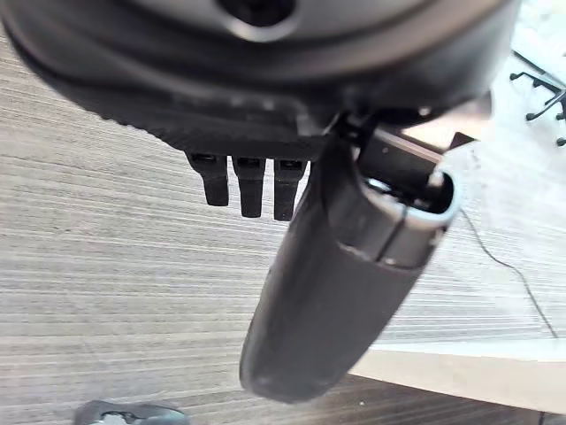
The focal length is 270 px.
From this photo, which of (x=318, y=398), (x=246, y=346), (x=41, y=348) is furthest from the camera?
(x=318, y=398)

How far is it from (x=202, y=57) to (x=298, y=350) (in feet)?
0.210

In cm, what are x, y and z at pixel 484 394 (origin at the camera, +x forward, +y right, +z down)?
(31.2, 22.2, 20.2)

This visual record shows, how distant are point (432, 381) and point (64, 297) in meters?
0.657

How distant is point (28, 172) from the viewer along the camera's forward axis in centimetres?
56.1

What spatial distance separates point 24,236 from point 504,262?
1474 mm

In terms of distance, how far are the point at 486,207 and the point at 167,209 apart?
123.4cm

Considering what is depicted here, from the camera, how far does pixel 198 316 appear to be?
22.97 inches

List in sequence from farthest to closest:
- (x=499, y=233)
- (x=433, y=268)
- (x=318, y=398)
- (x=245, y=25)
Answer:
(x=499, y=233)
(x=433, y=268)
(x=318, y=398)
(x=245, y=25)

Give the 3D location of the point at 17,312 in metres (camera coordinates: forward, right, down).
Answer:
(0.480, -0.506, 0.165)

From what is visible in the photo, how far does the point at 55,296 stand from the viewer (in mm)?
509

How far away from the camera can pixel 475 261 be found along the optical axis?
3.268 feet

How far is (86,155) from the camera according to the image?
0.615m

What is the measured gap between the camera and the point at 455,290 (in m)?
0.908

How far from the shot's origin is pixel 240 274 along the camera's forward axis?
648 mm

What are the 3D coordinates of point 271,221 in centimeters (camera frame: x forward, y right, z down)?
(72.7, -6.6, -0.2)

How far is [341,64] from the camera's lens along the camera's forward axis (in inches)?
1.65

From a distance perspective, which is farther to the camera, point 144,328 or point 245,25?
point 144,328

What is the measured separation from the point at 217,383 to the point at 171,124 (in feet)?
2.052

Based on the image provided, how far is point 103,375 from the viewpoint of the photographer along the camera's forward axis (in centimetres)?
49.4

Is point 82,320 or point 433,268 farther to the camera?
point 433,268

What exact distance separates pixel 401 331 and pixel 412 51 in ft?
2.804

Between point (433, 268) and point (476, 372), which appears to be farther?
point (433, 268)
